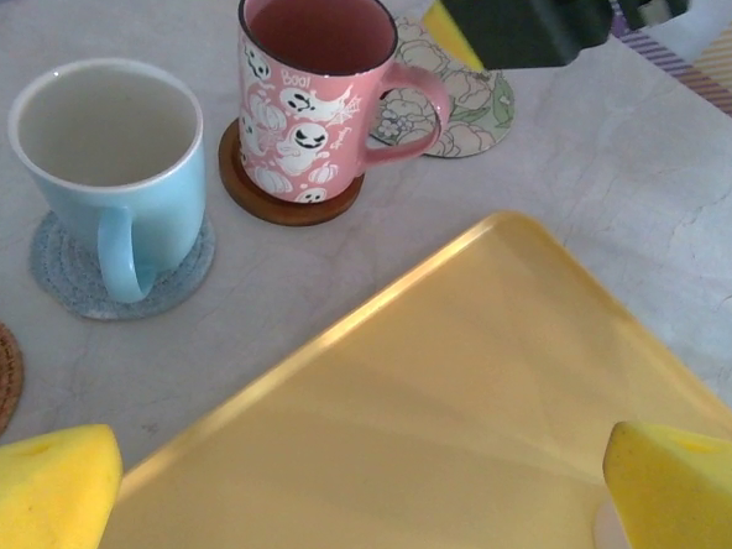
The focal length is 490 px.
The distance from the camera to the worktop at (587, 179) comes out to 0.431 metres.
The segment joining the brown wooden coaster at (254, 194) and the grey coaster at (62, 263) has a length of 0.126 metres.
The spot at pixel (351, 442) has a depth from the camera of 0.282 metres.
The segment joining the yellow tray at (464, 390) and the pale blue mug at (110, 156) has a length of 0.255 metres.
